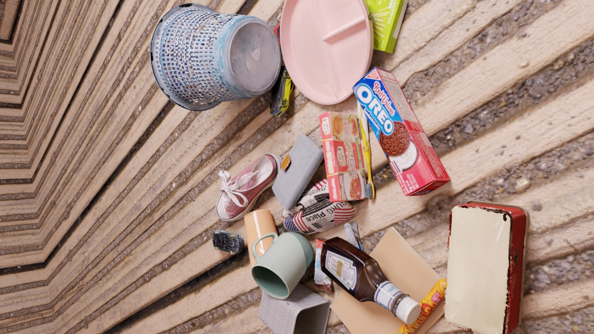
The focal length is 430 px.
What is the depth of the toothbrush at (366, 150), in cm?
73.8
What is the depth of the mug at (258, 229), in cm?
90.2
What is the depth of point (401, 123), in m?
0.639
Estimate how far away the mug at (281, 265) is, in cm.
80.8
